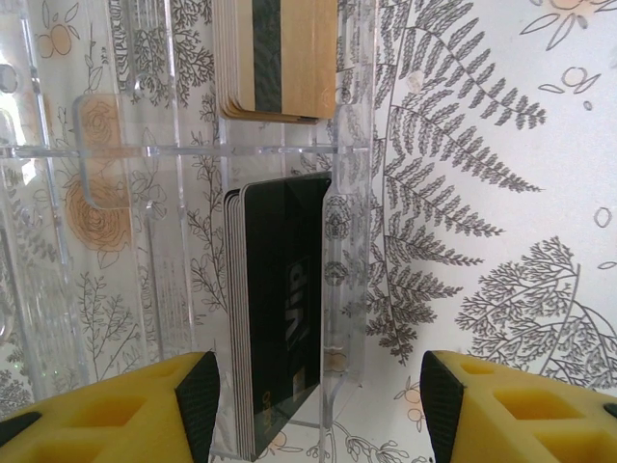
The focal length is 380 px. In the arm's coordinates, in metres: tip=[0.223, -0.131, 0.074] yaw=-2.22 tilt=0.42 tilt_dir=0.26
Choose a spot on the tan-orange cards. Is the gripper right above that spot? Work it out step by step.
Tan-orange cards: pixel (284, 53)
Going straight down, the gripper lands at: (367, 289)
Offset right in the image ≈ -0.016 m
Offset up in the image ≈ 0.081 m
Image right, in the arm's axes = (cos(yaw), sin(yaw)) = (cos(-2.22), sin(-2.22)) = (-0.605, -0.797)
Image up, in the arm's axes = (-sin(yaw), cos(yaw)) = (0.797, -0.605)
Move = offset right · image right + offset up · image up = -0.016 · (-0.605, -0.797) + 0.081 · (0.797, -0.605) = (0.074, -0.036) m
Goal = tip + move = (0.223, -0.131) + (0.074, -0.036) = (0.297, -0.167) m
Distance to move = √(0.074² + (-0.036)²) = 0.082 m
Lined up (within 0.02 m)? 0.082 ≥ 0.02, so no
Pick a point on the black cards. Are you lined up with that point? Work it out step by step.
Black cards: pixel (281, 309)
Going straight down, the gripper lands at: (367, 289)
Offset right in the image ≈ -0.019 m
Offset up in the image ≈ 0.007 m (measured parallel to the ground, though from here the point appears below the landing spot)
Image right, in the arm's axes = (cos(yaw), sin(yaw)) = (cos(-2.22), sin(-2.22)) = (-0.605, -0.797)
Image up, in the arm's axes = (-sin(yaw), cos(yaw)) = (0.797, -0.605)
Move = offset right · image right + offset up · image up = -0.019 · (-0.605, -0.797) + 0.007 · (0.797, -0.605) = (0.017, 0.011) m
Goal = tip + move = (0.223, -0.131) + (0.017, 0.011) = (0.240, -0.120) m
Distance to move = √(0.017² + 0.011²) = 0.02025 m
Lined up (within 0.02 m)? 0.02025 ≥ 0.02, so no
